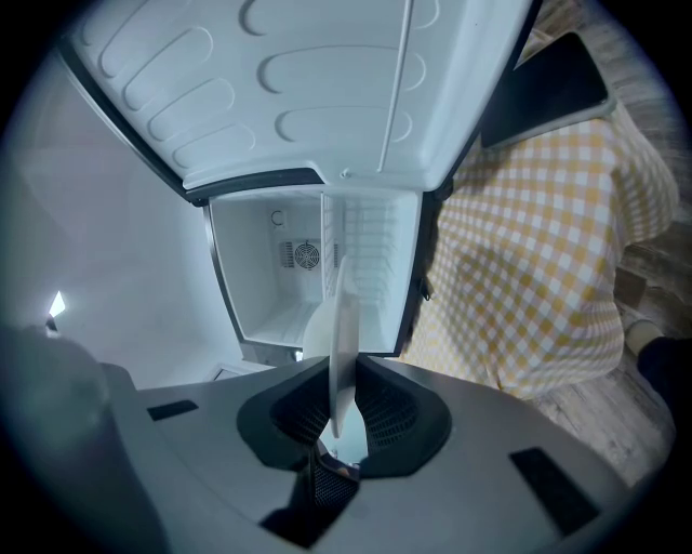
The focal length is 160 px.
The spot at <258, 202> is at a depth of 41.1 cm.
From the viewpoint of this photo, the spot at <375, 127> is 13.8 cm away.
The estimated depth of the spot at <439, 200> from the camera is 25.0 cm.
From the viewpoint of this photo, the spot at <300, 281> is 55.8 cm away.
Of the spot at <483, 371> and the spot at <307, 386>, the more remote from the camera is the spot at <483, 371>.
